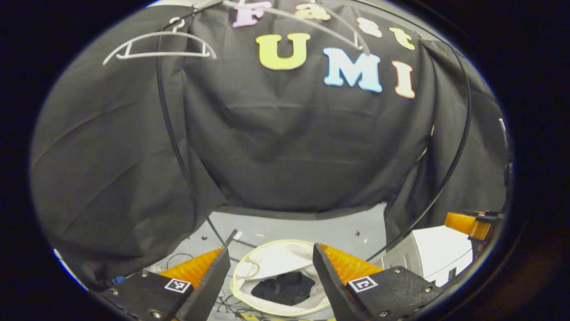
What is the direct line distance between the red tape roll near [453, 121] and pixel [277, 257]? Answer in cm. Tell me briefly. I can't see the red tape roll here.
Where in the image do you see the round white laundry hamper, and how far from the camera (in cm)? [270, 255], 60.3 cm
